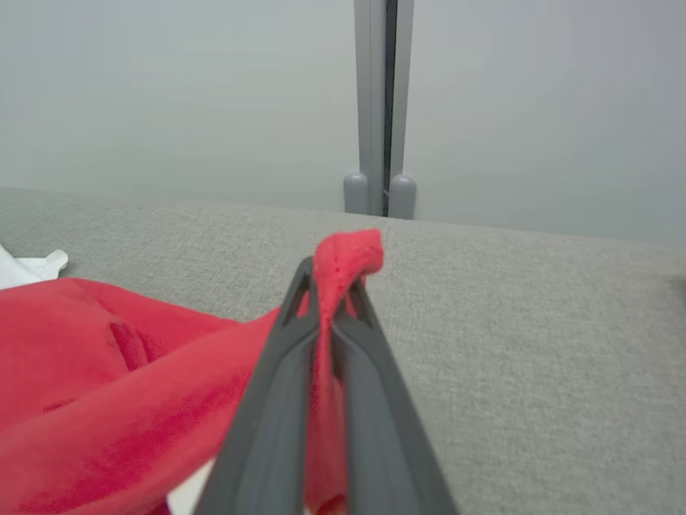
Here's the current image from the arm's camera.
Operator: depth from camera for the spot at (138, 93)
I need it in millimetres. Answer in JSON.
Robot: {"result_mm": 563}
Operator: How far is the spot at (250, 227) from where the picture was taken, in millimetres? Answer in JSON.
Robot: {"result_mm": 301}
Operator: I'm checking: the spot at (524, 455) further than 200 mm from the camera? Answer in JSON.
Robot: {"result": false}
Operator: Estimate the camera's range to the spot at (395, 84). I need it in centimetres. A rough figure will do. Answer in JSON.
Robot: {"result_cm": 47}
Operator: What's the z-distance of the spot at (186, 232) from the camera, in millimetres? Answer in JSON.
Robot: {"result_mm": 296}
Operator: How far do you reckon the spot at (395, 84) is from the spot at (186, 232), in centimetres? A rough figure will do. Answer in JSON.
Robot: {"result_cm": 33}
